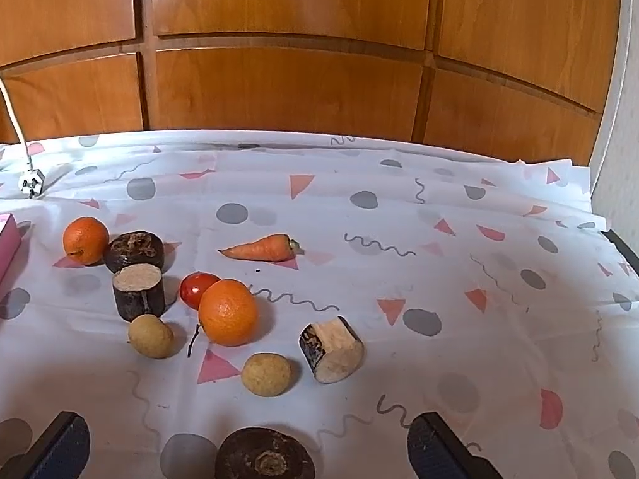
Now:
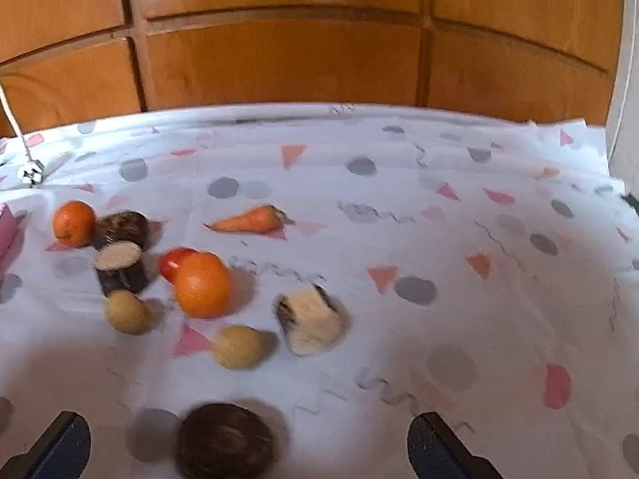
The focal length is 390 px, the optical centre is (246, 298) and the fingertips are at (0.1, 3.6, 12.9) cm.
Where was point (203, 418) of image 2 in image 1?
[243, 442]
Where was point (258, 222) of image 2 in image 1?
[272, 250]
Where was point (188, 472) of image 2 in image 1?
out of view
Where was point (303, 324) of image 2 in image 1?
[330, 354]
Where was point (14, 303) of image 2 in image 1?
[22, 319]
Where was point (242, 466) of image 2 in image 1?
out of view
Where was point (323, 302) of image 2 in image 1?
[348, 332]
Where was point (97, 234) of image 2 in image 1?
[110, 253]
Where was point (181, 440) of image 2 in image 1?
[221, 465]
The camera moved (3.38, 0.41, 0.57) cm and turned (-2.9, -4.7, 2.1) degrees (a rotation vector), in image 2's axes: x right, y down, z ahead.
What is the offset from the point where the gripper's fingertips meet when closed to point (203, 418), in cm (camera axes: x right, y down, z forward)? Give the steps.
Same point in image 1: (243, 442)
Lens distortion: small
With the camera's turn undone = (243, 442) rotated by (2.9, 4.7, -2.1) degrees = (280, 420)
Parallax in x = 280 - 203 = 77 px
Pixels from centre = 280 - 246 = 34 px
Depth = (focal length * move right - pixels from centre * move ahead) / parallax = (390 * 3.38 - 34 * 0.57) / 77 = (1318.2 - 19.38) / 77 = 1298.82 / 77 = 16.9 cm
Right of the camera ~ -1.9 cm
Down from the camera ~ 5.4 cm
From the fingertips = (right, down, depth) - fingertips = (-1.9, 5.4, 16.9) - (0.1, 3.6, 12.9) = (-2.0, 1.8, 4.0) cm
Between the fingers? no
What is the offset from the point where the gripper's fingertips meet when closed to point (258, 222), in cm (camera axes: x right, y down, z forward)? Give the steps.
Same point in image 1: (272, 250)
Lens distortion: small
With the camera's turn undone = (272, 250) rotated by (2.9, 4.7, -2.1) degrees = (303, 228)
Parallax in x = 303 - 258 = 45 px
Pixels from centre = 303 - 246 = 57 px
Depth = (focal length * move right - pixels from centre * move ahead) / parallax = (390 * 3.38 - 57 * 0.57) / 45 = (1318.2 - 32.49) / 45 = 1285.71 / 45 = 28.6 cm
Right of the camera = (x - centre x) * depth / focal length = (258 - 246) * 28.6 / 390 = 0.9 cm
Down from the camera = (y - centre y) * depth / focal length = (222 - 298) * 28.6 / 390 = -5.6 cm
From the fingertips = (right, down, depth) - fingertips = (0.9, -5.6, 28.6) - (0.1, 3.6, 12.9) = (0.8, -9.2, 15.7) cm
Between the fingers? no
